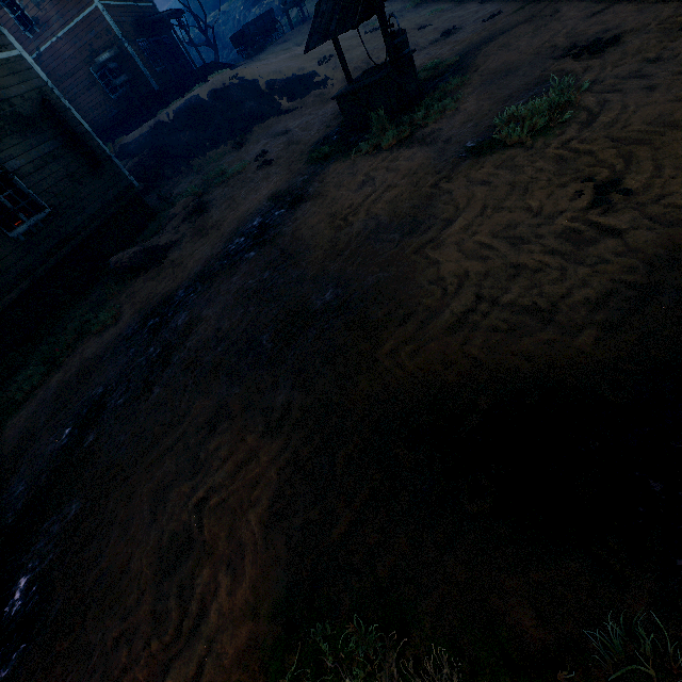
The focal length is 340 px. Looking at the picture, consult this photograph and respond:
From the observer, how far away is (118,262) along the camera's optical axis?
810 centimetres

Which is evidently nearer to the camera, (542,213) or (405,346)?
(405,346)

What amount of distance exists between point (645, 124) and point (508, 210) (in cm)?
165

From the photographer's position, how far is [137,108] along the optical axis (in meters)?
20.6

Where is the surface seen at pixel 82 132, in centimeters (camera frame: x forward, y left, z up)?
(1054, 799, 644)

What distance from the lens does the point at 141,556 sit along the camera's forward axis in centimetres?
268

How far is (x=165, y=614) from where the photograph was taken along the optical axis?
227 cm

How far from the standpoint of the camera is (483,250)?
3197mm

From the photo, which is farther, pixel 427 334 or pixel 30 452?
pixel 30 452

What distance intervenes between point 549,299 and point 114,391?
531cm

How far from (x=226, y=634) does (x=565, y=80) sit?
671cm

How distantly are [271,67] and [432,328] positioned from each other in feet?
58.4

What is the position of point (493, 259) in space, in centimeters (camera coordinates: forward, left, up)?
(305, -137, 73)

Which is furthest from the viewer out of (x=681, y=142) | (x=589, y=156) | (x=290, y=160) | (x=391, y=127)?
(x=290, y=160)

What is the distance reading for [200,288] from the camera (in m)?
5.93

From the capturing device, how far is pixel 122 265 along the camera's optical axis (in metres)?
8.11

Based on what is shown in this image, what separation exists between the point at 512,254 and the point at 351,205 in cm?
313

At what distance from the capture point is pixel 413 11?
15227 mm

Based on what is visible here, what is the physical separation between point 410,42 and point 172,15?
16.8 meters

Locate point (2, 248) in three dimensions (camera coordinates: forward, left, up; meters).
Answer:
(8.16, 8.10, 2.21)

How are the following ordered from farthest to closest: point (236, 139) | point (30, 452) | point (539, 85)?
point (236, 139) → point (539, 85) → point (30, 452)

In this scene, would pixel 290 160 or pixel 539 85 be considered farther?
pixel 290 160

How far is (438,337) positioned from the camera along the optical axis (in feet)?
8.98
